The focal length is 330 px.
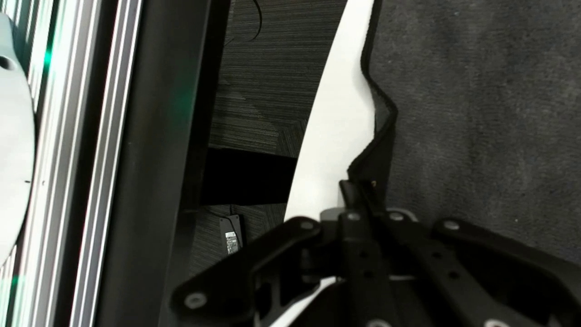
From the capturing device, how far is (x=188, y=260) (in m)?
0.188

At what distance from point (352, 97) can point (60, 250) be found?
0.656 ft

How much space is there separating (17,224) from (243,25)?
127.1 cm

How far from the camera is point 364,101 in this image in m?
0.228

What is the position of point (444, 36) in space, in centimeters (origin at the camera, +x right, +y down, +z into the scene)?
(9.2, -7.8, 20.3)

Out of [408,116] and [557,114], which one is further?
[408,116]

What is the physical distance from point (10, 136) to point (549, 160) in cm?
27.9

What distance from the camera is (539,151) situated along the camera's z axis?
0.576ft

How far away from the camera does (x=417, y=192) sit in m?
0.206

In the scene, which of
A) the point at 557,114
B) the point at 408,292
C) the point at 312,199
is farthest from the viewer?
the point at 312,199

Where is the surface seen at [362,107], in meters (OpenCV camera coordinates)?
(0.047, -0.039, 0.228)

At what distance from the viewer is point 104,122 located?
193mm

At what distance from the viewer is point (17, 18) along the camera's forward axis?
0.203 meters

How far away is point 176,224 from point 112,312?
75 millimetres

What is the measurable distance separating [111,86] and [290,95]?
1006mm

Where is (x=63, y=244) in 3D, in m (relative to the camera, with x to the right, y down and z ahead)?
(-0.127, 0.044, 0.185)

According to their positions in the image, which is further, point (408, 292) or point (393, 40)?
point (393, 40)

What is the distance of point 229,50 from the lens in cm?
133.5

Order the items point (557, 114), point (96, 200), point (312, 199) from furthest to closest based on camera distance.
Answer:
point (312, 199), point (96, 200), point (557, 114)

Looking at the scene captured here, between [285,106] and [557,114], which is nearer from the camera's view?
[557,114]

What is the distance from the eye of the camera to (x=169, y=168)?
18.2cm

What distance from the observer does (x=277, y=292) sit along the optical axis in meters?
0.109

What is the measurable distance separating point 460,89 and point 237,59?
3.988ft
